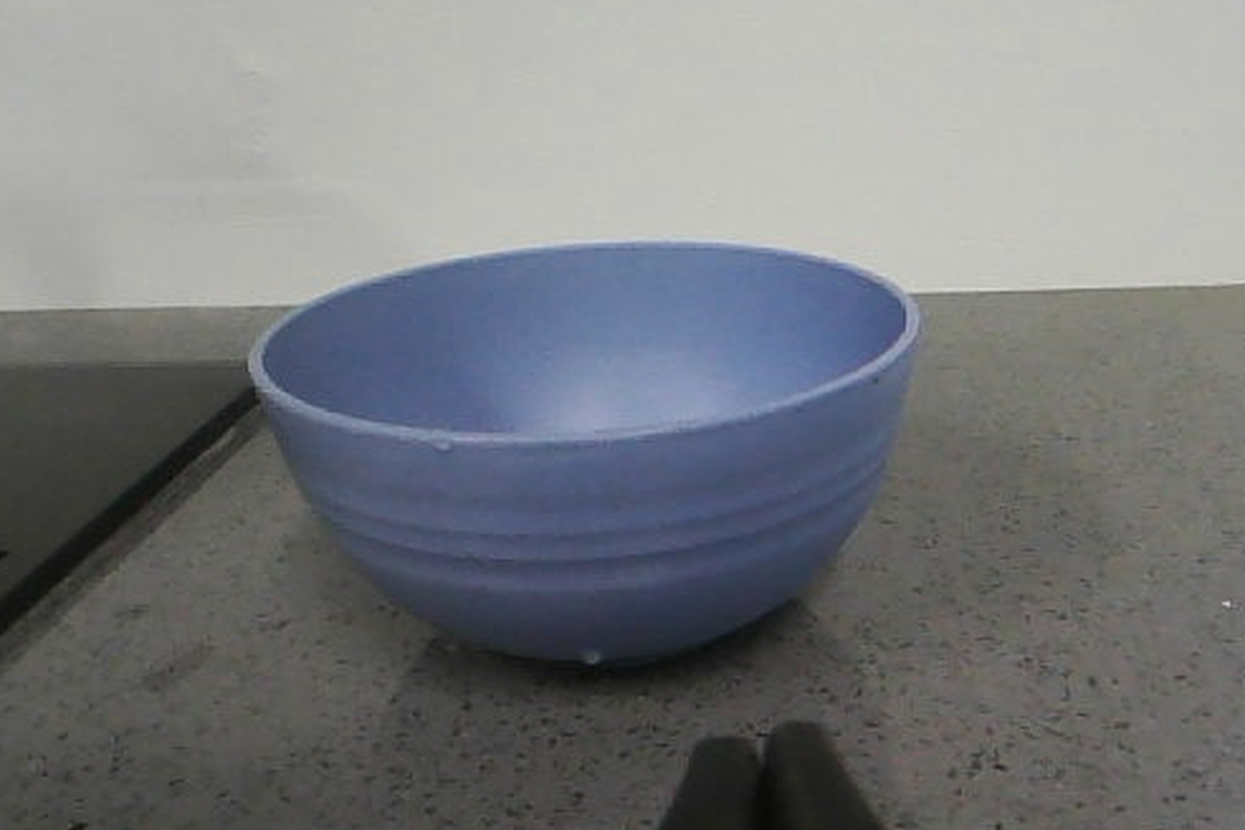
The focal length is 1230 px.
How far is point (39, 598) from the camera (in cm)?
32.5
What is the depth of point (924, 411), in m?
0.433
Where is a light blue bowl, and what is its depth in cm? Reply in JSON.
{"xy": [590, 451], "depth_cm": 21.8}
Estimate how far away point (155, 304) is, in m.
0.575
